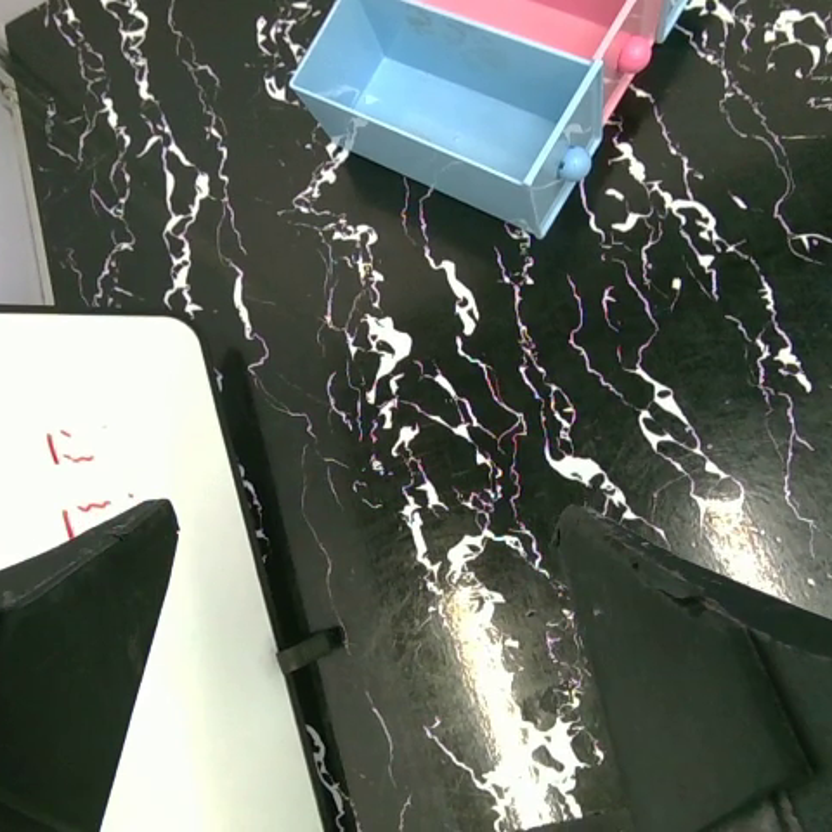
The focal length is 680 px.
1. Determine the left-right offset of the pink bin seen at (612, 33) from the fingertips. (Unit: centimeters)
12.3 cm to the right
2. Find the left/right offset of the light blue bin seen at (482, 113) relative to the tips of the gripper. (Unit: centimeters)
7.0 cm to the right
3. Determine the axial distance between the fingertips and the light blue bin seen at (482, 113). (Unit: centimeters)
35.6 cm
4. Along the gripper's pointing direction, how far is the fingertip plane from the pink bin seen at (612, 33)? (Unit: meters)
0.298 m
